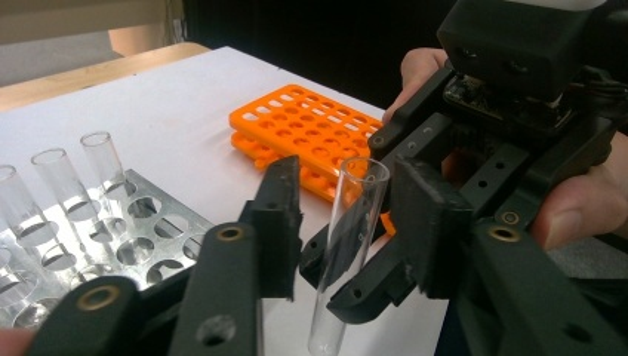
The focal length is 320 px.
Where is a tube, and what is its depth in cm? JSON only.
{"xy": [363, 181], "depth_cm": 8.9}
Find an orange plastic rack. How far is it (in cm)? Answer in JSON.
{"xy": [294, 122], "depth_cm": 35.0}
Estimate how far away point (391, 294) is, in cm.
11.1
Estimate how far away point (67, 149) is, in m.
0.333
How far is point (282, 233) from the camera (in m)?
0.077
